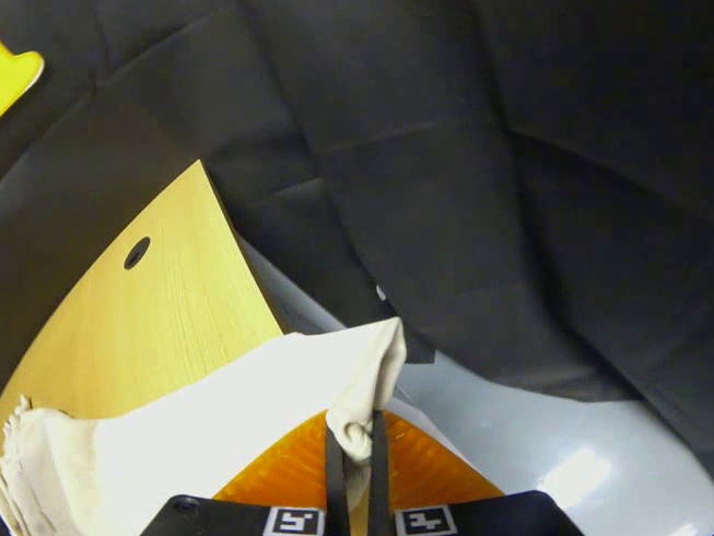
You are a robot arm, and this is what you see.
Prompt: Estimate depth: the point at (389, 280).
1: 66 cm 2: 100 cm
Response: 1

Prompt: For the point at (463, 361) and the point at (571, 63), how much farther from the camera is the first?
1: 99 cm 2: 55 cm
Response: 2

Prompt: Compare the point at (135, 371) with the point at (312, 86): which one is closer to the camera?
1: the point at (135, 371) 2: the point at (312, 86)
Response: 1

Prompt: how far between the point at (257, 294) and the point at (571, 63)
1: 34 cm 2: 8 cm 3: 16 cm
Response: 1

